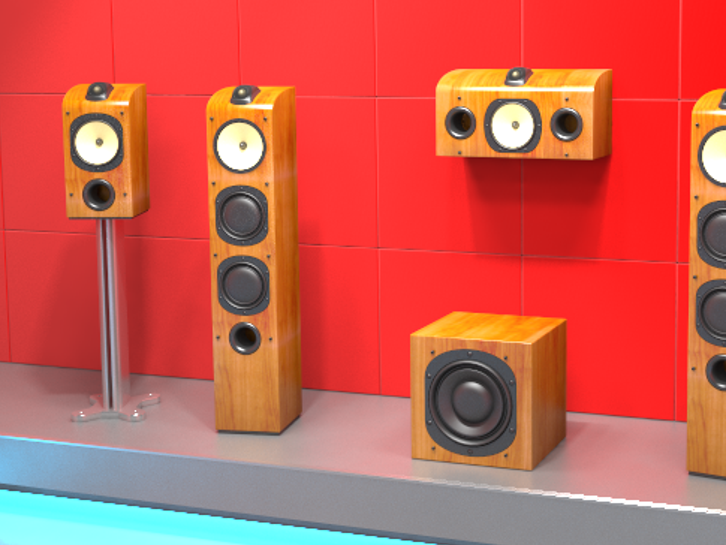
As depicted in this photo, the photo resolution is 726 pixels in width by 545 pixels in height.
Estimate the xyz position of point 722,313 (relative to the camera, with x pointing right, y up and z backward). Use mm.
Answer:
(947, -110, -3440)

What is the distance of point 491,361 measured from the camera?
144 inches

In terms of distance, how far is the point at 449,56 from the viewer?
4208 mm

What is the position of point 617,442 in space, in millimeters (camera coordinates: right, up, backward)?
(751, -502, -3893)

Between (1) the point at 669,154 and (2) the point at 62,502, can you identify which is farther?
(2) the point at 62,502

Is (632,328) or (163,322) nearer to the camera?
(632,328)

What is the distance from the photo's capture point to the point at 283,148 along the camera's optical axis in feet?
13.2

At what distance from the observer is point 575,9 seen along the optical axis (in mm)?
4013

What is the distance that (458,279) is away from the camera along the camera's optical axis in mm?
4317

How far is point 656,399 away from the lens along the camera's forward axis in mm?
4103

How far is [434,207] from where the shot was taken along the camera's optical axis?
4312mm

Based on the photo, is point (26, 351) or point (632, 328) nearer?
point (632, 328)

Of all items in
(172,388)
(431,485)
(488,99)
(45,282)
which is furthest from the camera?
(45,282)

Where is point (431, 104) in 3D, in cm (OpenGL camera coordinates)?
(22, 54, -426)

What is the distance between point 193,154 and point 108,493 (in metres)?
1.23

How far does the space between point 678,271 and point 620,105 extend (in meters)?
0.54

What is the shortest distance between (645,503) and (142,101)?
6.72 feet

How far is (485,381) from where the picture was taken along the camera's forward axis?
3675 mm

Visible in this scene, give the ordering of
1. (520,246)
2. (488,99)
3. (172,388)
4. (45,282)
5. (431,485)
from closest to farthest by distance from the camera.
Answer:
(431,485)
(488,99)
(520,246)
(172,388)
(45,282)

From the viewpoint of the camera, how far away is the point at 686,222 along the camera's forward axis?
3975 millimetres

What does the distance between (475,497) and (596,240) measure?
3.26 feet

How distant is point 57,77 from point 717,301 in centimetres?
257

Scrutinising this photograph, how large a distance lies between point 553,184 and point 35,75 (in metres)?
1.96
